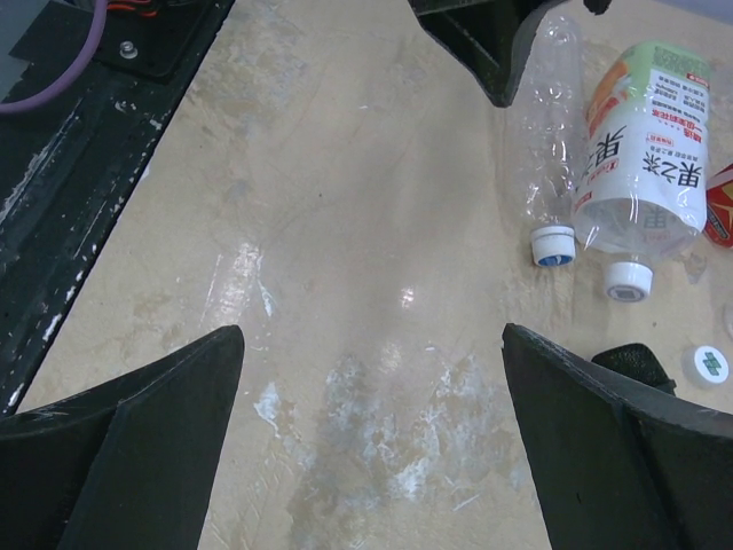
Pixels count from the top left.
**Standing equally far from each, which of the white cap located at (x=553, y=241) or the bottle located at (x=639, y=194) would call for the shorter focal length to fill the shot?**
The bottle.

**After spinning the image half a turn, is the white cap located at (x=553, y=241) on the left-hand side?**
Yes.

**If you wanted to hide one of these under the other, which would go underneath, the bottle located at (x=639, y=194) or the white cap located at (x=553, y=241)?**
The white cap.

